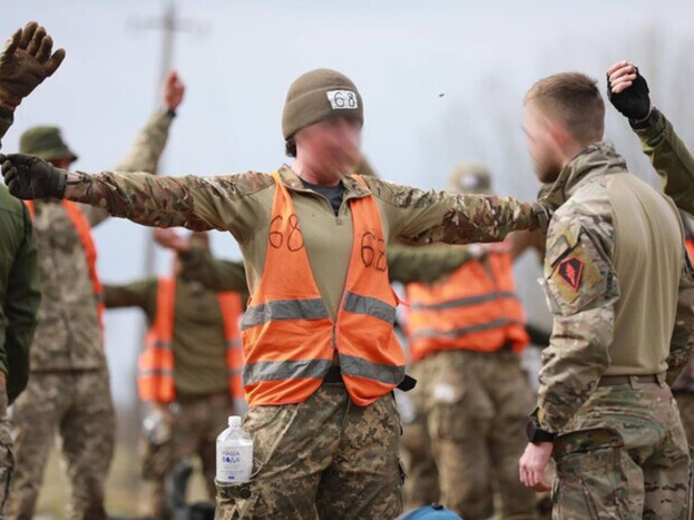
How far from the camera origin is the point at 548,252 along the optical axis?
33.4ft

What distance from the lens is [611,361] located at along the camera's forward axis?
33.2 feet

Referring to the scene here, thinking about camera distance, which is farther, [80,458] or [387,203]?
[80,458]

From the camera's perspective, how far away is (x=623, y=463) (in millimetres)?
9934

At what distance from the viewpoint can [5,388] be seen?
483 inches

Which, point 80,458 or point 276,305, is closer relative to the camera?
point 276,305

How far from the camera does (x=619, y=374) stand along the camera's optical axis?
10.2 meters

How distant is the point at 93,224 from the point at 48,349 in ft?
4.52

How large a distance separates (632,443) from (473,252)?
9122 millimetres

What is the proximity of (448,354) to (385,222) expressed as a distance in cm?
1068

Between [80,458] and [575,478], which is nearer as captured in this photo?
[575,478]

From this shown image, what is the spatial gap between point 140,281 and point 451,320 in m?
3.73

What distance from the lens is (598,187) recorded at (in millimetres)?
10309

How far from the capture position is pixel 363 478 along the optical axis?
412 inches

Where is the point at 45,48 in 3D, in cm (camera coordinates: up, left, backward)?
(83, 118, -984)

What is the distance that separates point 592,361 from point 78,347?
7966 millimetres

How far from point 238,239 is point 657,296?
1791mm

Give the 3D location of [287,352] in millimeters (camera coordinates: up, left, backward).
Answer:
(-381, 243, -10360)

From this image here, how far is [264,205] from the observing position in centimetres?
1052

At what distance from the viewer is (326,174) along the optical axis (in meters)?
10.8

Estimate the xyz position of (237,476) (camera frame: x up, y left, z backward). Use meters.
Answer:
(-0.87, 0.44, -10.16)
